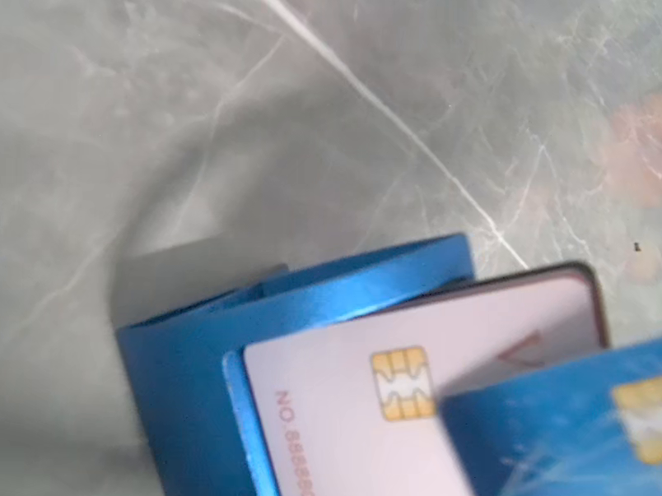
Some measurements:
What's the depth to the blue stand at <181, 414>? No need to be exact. Approximately 4 inches
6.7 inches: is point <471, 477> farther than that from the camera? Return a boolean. False
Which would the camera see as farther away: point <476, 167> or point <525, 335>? Point <476, 167>
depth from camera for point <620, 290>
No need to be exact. Approximately 11 inches
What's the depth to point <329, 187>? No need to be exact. Approximately 5 inches
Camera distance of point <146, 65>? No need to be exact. Approximately 4 inches
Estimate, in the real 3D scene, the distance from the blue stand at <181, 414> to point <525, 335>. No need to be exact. Approximately 2 inches
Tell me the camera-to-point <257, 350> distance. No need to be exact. Approximately 4 inches
